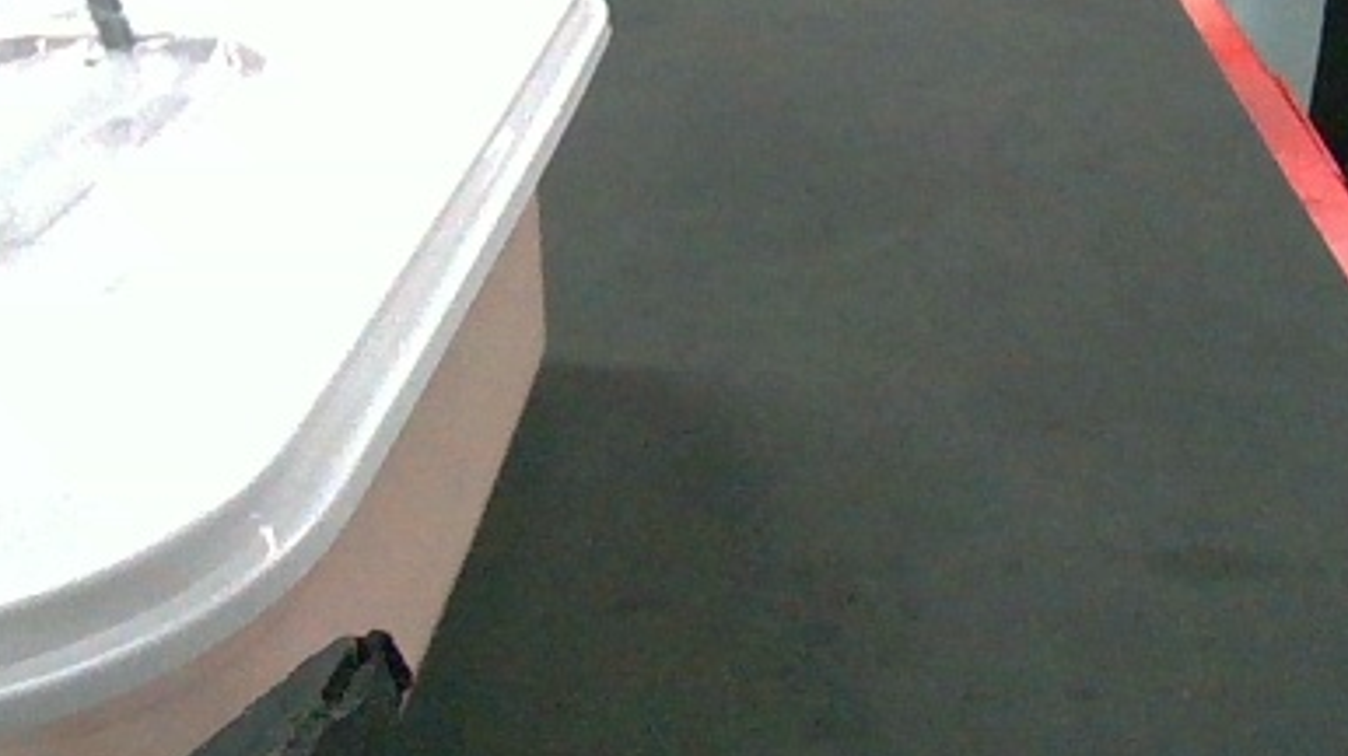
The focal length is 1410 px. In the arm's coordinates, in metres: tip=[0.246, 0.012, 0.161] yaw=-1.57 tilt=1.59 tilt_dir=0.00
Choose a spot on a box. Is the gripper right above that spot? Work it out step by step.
Box: pixel (75, 439)
Going straight down, the gripper lands: below the image
Gap right in the image ≈ -0.142 m
Gap up in the image ≈ 0.127 m
Image right, in the arm's axes = (cos(yaw), sin(yaw)) = (cos(-1.57), sin(-1.57)) = (0.001, -1.000)
Image up, in the arm's axes = (-sin(yaw), cos(yaw)) = (1.000, 0.001)
Move = gap right * image right + gap up * image up = -0.142 * (0.001, -1.000) + 0.127 * (1.000, 0.001) = (0.127, 0.142) m
New position = tip + move = (0.246, 0.012) + (0.127, 0.142) = (0.373, 0.154) m
Length of the move = sqrt(0.127^2 + 0.142^2) = 0.191 m
Lined up (within 0.02 m)? 0.191 >= 0.02, so no
